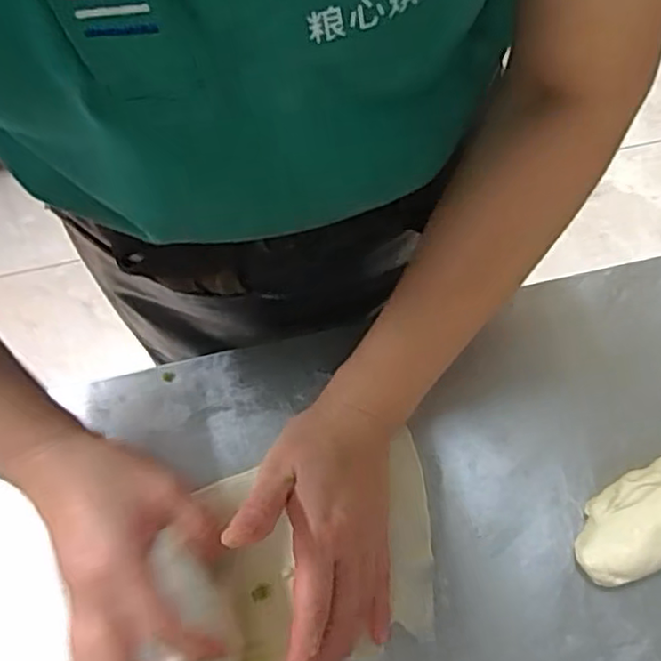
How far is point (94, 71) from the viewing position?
0.704 feet

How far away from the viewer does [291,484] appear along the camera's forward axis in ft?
1.140

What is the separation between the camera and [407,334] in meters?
0.354

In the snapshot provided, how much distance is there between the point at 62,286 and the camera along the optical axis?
1.552 m

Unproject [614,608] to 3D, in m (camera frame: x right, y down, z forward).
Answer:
(0.176, 0.174, 0.356)

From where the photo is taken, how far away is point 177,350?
63.5 cm

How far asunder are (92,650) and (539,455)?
0.276 metres

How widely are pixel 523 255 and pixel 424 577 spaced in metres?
0.205

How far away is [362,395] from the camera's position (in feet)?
1.213

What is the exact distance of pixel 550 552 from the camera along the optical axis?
0.377 metres

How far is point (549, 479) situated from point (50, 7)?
13.49 inches

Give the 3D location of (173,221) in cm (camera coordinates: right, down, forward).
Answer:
(-6.6, -4.5, 31.4)

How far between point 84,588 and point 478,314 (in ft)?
0.814

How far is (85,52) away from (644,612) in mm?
391

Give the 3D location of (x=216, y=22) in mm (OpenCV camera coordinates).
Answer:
(-29, -84, 200)

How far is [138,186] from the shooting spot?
28.4 cm

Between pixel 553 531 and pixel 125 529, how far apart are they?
250mm

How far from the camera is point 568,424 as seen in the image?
40.9 centimetres
